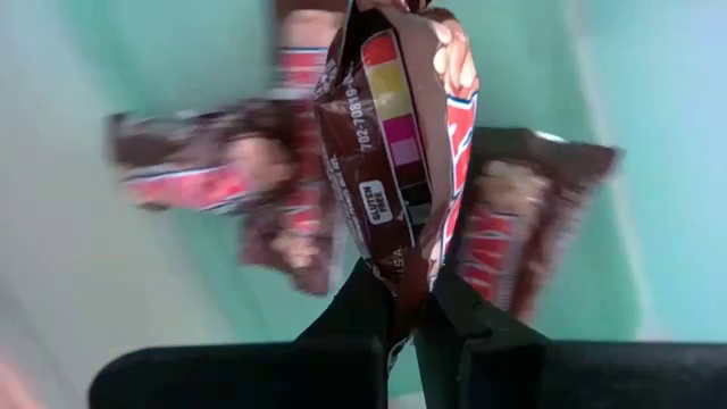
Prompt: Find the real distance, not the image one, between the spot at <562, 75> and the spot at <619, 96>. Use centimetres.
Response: It comes to 1.9 cm.

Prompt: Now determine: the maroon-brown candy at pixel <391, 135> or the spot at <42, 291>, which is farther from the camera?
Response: Looks like the spot at <42, 291>.

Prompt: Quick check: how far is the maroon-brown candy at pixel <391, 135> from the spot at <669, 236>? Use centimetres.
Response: Looks like 11.7 cm.

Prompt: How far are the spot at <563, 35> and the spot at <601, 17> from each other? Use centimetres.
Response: Close to 1.1 cm.

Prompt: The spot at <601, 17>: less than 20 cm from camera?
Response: yes

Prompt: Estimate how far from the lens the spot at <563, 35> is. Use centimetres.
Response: It's roughly 11.5 cm from the lens.

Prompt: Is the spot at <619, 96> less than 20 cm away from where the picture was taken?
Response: yes

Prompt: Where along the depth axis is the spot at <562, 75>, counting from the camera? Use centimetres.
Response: Close to 11.8 cm.

